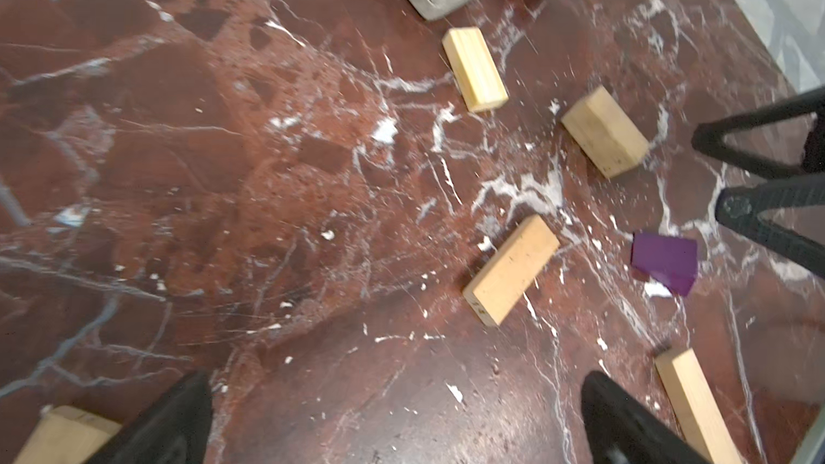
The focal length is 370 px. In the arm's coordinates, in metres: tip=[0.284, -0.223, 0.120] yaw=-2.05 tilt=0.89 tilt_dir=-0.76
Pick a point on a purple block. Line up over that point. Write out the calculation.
Purple block: pixel (661, 256)
Spot straight below the gripper: (328, 369)
Gap right in the image ≈ 0.252 m
Gap up in the image ≈ 0.069 m
Image right, in the arm's axes = (cos(yaw), sin(yaw)) = (cos(-2.05), sin(-2.05)) = (-0.461, -0.887)
Image up, in the arm's axes = (-sin(yaw), cos(yaw)) = (0.887, -0.461)
Move = gap right × image right + gap up × image up = 0.252 × (-0.461, -0.887) + 0.069 × (0.887, -0.461) = (-0.055, -0.255) m
New position = tip + move = (0.284, -0.223) + (-0.055, -0.255) = (0.229, -0.478) m
Length of the move = √((-0.055)² + (-0.255)²) = 0.261 m
Lined up before moving (within 0.02 m)? 0.261 ≥ 0.02, so no
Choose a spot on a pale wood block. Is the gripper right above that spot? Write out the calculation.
Pale wood block: pixel (484, 91)
Spot straight below the gripper: (328, 369)
Gap right in the image ≈ 0.102 m
Gap up in the image ≈ 0.175 m
Image right, in the arm's axes = (cos(yaw), sin(yaw)) = (cos(-2.05), sin(-2.05)) = (-0.461, -0.887)
Image up, in the arm's axes = (-sin(yaw), cos(yaw)) = (0.887, -0.461)
Move = gap right × image right + gap up × image up = 0.102 × (-0.461, -0.887) + 0.175 × (0.887, -0.461) = (0.108, -0.171) m
New position = tip + move = (0.284, -0.223) + (0.108, -0.171) = (0.392, -0.394) m
Length of the move = √(0.108² + (-0.171)²) = 0.202 m
Lined up (within 0.02 m)? 0.202 ≥ 0.02, so no
